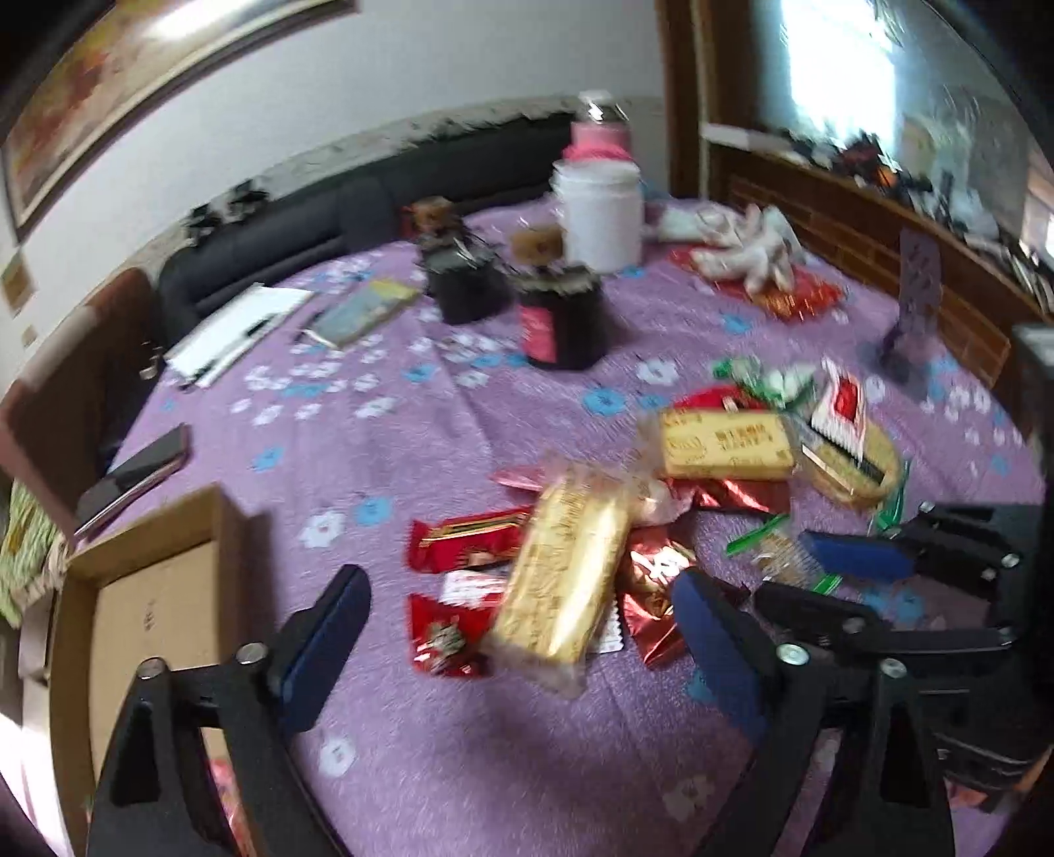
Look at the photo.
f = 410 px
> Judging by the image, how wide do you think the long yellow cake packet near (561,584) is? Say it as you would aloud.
Four centimetres
